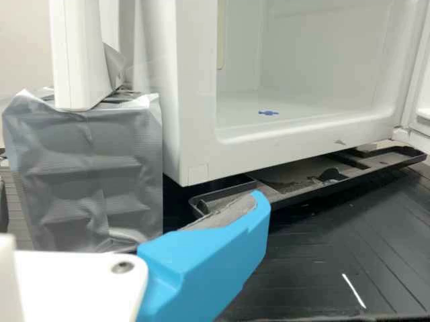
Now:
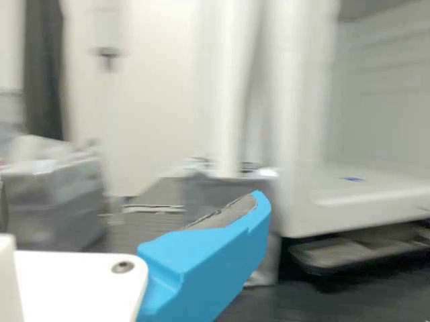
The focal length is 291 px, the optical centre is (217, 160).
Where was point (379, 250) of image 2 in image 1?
[289, 190]
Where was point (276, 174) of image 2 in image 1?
[160, 103]
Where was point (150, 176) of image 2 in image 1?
hidden
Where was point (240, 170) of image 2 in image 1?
[108, 100]
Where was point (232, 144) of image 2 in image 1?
[84, 56]
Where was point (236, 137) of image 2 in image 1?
[91, 44]
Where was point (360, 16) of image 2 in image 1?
out of view
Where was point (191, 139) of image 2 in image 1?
hidden
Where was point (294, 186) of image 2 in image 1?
[189, 120]
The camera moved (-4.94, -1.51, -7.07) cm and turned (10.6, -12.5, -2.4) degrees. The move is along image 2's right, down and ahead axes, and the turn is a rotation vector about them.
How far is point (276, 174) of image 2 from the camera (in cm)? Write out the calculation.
Same point in image 1: (160, 103)
Lens distortion: small
Without the rotation = (160, 103) rotated by (-10.6, 12.5, 2.4) degrees = (226, 157)
Parallax in x = 226 − 276 = -50 px
Pixels from centre = 226 − 217 = 9 px
Depth = (focal length × move right − pixels from centre × move ahead) / parallax = (291 × (-4.94) − 9 × (-7.07)) / (-50) = (-1437.54 − (-63.63)) / (-50) = -1373.91 / (-50) = 27.5 cm
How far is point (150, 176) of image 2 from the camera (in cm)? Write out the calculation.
Same point in image 1: hidden, so can't triangulate
Depth by eye ≈ 101.8 cm
